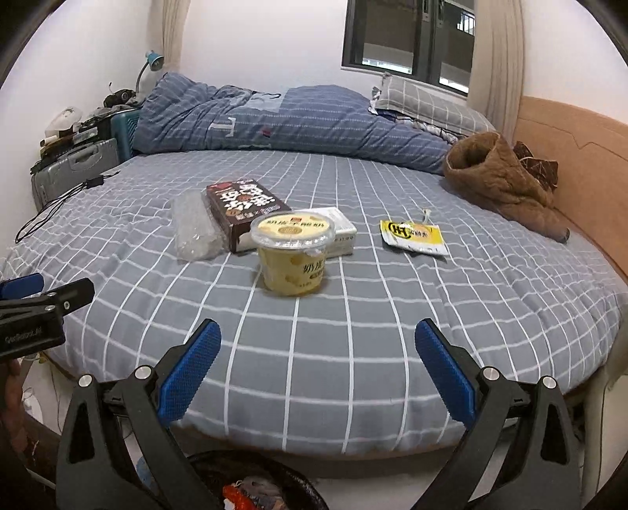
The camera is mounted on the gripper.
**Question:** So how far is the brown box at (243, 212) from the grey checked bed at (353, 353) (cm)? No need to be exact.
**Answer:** 22 cm

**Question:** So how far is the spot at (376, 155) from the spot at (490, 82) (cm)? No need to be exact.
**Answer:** 98 cm

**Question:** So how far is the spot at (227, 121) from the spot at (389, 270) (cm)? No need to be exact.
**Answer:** 91 cm

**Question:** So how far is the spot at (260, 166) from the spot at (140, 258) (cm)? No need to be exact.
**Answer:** 52 cm

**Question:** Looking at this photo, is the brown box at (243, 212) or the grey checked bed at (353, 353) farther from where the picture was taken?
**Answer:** the brown box

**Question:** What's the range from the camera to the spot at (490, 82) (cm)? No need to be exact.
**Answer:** 85 cm

